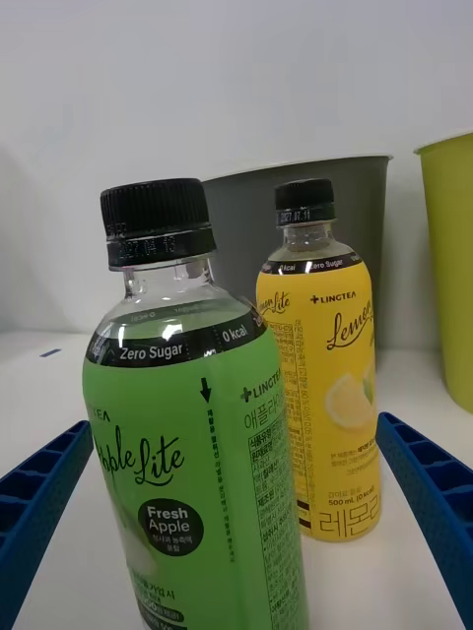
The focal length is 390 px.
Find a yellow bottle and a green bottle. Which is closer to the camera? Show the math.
Yellow bottle: at (319, 305), depth ~ 18.9 cm
Green bottle: at (184, 401), depth ~ 9.6 cm
Comparison: 9.6 < 18.9
Answer: green bottle
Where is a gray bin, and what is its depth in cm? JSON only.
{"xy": [241, 215], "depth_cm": 33.3}
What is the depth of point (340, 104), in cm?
42.8
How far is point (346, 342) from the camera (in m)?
0.195
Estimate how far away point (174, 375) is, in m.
0.097
